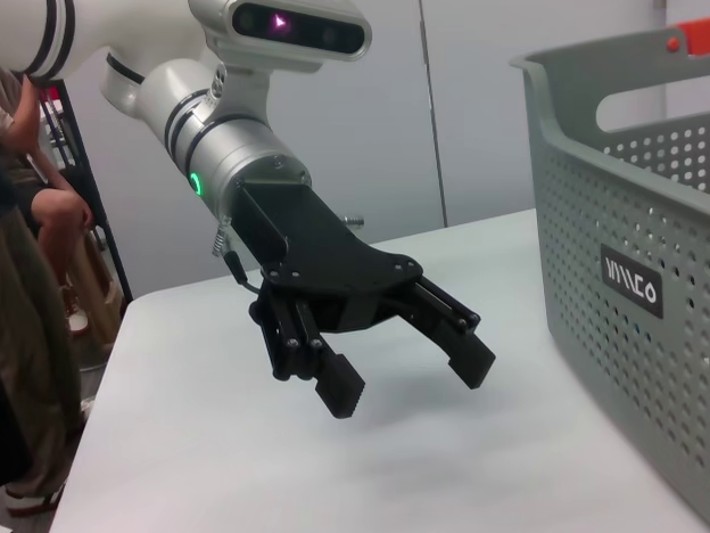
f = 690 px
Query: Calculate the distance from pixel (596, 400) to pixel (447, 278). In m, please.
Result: They're about 0.222 metres apart.
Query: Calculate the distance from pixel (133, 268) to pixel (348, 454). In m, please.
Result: They're about 0.538 metres apart.
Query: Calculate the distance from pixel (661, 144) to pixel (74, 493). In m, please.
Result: They're about 0.453 metres apart.
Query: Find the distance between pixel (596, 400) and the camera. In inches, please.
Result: It's roughly 16.1 inches from the lens.
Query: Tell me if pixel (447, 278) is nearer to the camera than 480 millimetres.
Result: no
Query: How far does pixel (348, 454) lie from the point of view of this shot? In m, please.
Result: About 0.404 metres.
